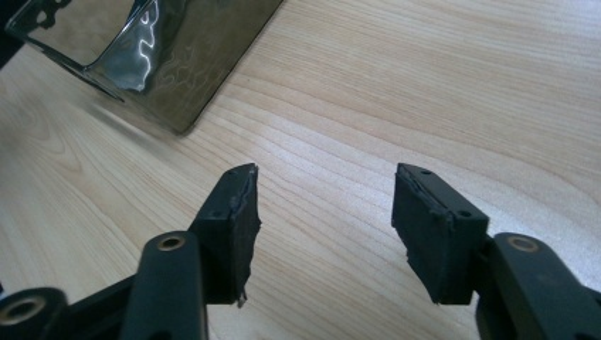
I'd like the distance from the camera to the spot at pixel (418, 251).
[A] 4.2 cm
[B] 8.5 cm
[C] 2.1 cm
[B]
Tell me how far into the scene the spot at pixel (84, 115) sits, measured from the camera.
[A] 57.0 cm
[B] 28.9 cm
[B]
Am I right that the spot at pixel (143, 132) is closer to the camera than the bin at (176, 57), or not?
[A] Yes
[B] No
[B]
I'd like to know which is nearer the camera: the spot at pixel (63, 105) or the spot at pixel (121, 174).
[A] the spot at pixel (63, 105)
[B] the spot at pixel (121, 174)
[B]
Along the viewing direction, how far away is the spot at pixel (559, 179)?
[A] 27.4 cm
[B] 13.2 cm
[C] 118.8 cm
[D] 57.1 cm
[B]
